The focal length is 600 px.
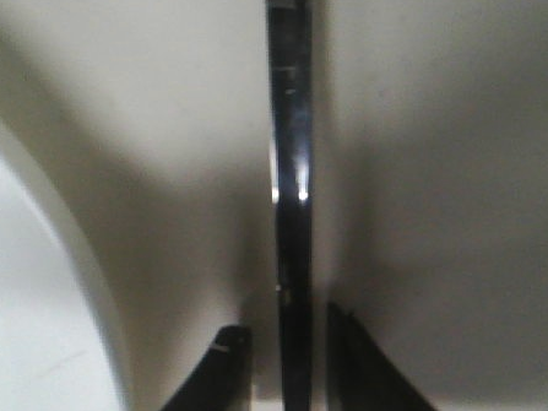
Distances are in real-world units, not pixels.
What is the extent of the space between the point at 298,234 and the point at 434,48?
4.1 cm

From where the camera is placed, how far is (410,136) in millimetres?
109

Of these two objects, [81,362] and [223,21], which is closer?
[223,21]

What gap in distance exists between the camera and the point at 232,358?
97 mm

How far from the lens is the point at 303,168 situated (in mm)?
111

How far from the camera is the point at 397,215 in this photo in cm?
11.4

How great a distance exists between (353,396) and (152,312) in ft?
0.163

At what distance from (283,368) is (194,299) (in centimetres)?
2.3

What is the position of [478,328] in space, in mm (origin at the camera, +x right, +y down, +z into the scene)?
(40, 24, 119)

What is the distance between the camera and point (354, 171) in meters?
0.112

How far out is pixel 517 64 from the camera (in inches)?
4.02

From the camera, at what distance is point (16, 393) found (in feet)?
0.451

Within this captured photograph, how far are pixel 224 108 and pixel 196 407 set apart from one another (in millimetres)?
54

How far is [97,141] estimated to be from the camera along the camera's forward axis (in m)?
0.116

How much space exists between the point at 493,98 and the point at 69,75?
0.251 feet

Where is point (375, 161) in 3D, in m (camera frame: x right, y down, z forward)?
(0.019, -0.008, 0.111)

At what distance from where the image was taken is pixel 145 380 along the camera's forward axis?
134mm

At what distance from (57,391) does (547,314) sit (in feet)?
0.341

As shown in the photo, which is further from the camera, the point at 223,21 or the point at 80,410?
the point at 80,410

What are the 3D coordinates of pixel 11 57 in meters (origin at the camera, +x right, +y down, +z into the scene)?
(-0.048, -0.027, 0.113)
